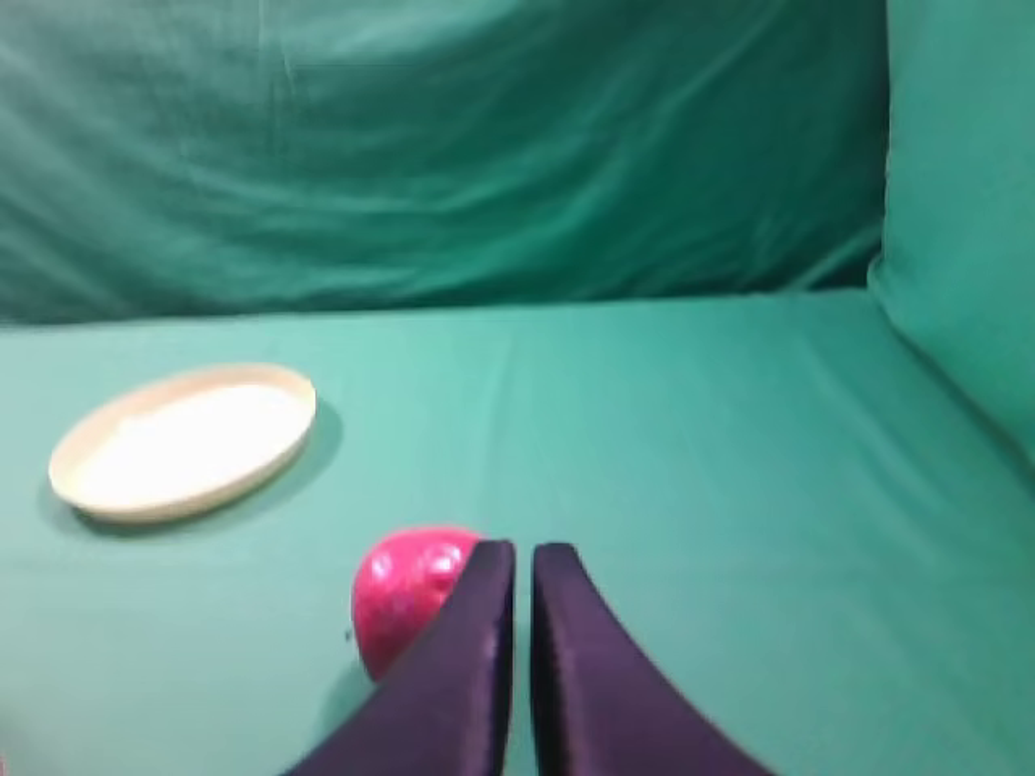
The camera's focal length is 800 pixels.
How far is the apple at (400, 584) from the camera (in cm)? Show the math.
Real size ~ 6.4 cm
Edge pixels: (356, 640), (446, 528)
Apparent size = sqrt((446 - 356)**2 + (640 - 528)**2) = 144 px
Depth = focal length * real size / apparent size = 800 * 6.4 / 144 = 35.6 cm
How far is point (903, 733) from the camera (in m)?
0.350
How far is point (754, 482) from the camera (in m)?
0.501
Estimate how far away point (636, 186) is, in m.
0.727
